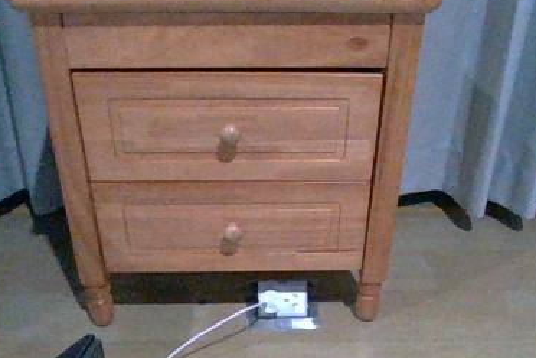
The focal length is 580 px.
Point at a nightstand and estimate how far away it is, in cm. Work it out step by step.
Pixel: (228, 91)
Opposite edges: (51, 140), (404, 134)
Size in pixels = √((404 − 51)² + (140 − 134)²) = 353 px
True size ≈ 42.4 cm
Distance = focal length × true size / size in pixels = 580 × 42.4 / 353 = 69.7 cm
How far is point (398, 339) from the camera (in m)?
0.858
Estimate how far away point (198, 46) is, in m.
0.631
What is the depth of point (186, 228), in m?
0.755
